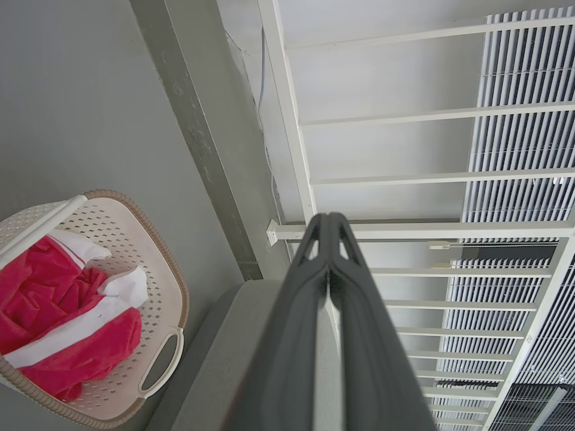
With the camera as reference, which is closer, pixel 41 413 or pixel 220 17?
pixel 41 413

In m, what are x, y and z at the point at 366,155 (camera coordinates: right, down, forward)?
(0.287, -0.220, 1.045)

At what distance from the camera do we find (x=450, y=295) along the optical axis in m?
1.107

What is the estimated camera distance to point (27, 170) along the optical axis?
1.406ft

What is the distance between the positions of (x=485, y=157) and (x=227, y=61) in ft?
2.506

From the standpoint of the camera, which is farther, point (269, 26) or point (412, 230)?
point (412, 230)

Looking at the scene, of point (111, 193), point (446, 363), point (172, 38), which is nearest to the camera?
point (111, 193)

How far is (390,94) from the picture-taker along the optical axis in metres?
0.922

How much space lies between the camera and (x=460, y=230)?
890 mm

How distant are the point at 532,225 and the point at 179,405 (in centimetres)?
104.3

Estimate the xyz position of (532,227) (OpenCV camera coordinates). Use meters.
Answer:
(0.756, 0.038, 0.829)

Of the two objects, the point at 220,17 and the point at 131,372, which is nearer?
the point at 131,372

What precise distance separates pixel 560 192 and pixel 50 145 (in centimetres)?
118.6

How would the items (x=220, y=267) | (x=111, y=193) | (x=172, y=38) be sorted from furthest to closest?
(x=220, y=267), (x=172, y=38), (x=111, y=193)

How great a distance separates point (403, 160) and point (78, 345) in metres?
0.997

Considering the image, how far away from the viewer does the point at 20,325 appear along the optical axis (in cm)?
36.7

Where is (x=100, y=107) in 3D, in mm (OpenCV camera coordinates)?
(-325, -189, 534)

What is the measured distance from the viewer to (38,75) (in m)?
0.437

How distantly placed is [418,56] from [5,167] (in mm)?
967

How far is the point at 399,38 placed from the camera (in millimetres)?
613

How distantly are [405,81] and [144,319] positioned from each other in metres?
0.932

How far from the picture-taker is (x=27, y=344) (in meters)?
0.359

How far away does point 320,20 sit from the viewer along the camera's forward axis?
2.717ft
